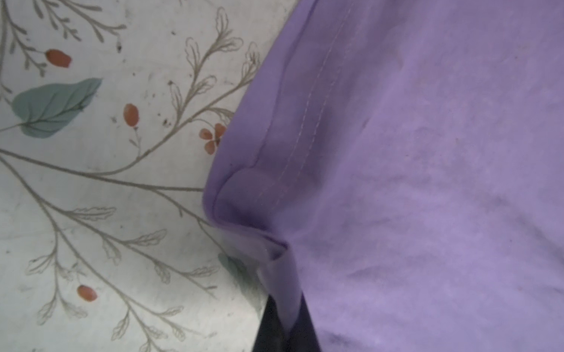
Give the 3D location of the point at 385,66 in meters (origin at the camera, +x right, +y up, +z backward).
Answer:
(0.042, 0.042, -0.099)

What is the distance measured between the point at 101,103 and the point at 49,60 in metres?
0.022

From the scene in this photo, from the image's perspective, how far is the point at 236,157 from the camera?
0.108m

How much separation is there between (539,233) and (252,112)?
0.455 feet

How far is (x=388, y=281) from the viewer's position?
0.365 ft

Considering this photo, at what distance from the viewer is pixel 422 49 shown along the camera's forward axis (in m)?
0.098

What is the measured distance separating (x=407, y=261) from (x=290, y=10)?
110 mm

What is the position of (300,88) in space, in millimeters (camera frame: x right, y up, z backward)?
(8, 35, -106)

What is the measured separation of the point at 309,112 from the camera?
10.7cm

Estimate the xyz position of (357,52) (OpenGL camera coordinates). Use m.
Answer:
(0.031, 0.048, -0.101)

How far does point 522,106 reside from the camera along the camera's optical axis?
0.105 m

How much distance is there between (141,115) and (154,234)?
46 mm

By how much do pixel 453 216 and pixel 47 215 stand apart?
0.546 feet

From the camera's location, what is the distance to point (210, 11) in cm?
9.7

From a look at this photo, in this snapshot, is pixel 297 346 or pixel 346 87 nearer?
pixel 297 346

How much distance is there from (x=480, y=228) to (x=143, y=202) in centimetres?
14.4

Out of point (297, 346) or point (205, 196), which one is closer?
point (297, 346)

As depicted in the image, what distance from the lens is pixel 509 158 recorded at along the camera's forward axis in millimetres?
108

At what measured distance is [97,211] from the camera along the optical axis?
10.4 cm

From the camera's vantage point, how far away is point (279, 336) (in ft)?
0.241
